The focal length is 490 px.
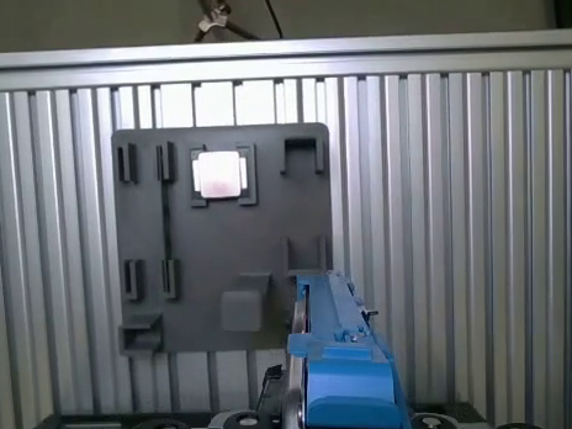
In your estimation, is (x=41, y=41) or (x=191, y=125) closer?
(x=191, y=125)

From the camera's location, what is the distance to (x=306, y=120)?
1.548 ft

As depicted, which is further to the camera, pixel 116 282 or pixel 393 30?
pixel 393 30

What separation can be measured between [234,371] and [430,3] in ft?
3.748

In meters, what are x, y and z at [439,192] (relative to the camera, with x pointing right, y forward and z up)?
(0.148, 0.472, 0.021)

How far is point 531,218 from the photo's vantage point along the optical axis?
0.472 m

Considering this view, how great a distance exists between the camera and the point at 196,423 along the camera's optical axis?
1.470ft

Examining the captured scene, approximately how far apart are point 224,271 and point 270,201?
0.080 meters

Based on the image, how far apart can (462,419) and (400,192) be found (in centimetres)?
21.6

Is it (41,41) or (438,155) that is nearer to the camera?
(438,155)

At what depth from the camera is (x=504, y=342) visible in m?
0.471

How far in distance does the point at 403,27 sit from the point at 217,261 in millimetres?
1030

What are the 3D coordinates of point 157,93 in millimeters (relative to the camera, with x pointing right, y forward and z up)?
(-123, 474, 116)

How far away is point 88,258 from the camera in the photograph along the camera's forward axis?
1.545 feet

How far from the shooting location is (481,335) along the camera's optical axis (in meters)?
0.471

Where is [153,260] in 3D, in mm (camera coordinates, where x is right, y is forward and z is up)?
(-126, 463, -44)

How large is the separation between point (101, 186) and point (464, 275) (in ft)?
1.183

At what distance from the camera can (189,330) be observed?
1.525 feet

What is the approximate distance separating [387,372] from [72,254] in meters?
0.428

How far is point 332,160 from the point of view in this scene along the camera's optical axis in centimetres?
47.3

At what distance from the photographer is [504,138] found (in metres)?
0.473
